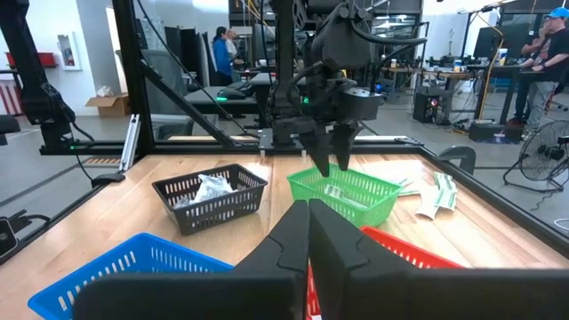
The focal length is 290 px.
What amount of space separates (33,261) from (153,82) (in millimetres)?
485

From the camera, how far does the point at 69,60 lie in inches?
140.77

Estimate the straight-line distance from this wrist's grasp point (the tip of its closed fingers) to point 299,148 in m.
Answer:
0.654

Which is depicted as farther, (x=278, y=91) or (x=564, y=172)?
(x=564, y=172)

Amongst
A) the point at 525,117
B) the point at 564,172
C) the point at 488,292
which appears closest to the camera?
the point at 488,292

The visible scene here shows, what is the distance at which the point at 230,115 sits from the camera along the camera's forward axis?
1.304 meters

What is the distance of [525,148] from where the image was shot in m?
2.570

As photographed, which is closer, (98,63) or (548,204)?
(548,204)

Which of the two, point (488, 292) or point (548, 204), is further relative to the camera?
point (548, 204)

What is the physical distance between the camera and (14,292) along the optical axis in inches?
12.42

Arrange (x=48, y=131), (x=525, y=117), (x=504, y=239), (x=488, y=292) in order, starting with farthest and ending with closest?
(x=525, y=117) → (x=48, y=131) → (x=504, y=239) → (x=488, y=292)

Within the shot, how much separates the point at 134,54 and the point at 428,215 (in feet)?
2.348

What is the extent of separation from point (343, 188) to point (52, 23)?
4.427 metres

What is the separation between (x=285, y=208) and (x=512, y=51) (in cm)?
415.8

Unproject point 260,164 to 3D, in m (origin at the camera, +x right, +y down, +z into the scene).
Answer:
(-0.057, 0.008, 0.698)

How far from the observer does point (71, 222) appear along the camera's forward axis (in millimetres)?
449

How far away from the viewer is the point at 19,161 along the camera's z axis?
2752 millimetres

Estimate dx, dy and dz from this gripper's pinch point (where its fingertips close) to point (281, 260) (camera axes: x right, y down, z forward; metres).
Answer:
(-0.011, 0.002, -0.048)

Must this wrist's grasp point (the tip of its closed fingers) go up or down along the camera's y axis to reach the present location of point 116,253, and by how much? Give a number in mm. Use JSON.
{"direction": "down", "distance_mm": 78}

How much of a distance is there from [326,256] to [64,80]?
15.260 feet

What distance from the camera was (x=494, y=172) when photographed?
2.795 m

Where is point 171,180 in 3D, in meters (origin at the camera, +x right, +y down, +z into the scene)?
(-0.187, 0.032, 0.477)

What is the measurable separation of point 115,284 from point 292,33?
0.671 m

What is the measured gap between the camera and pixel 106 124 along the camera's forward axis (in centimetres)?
352.1

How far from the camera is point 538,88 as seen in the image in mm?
3074

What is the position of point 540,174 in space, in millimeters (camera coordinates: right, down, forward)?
(2288, 119, 2548)

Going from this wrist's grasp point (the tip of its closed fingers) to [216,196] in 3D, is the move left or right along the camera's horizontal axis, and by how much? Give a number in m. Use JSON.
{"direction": "left", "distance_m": 0.109}
